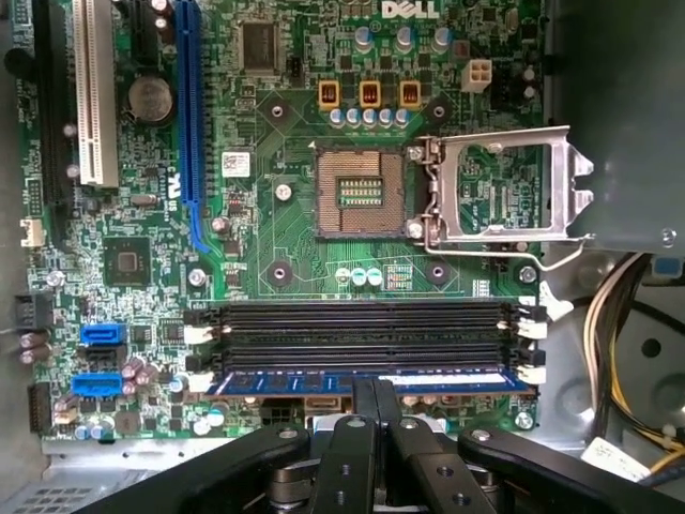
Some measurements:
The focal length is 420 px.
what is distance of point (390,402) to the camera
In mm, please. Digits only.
138
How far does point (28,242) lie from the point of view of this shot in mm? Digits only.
194
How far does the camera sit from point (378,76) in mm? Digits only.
195
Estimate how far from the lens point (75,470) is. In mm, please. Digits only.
212
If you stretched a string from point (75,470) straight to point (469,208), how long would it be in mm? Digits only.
236
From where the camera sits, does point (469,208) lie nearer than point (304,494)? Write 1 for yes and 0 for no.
0
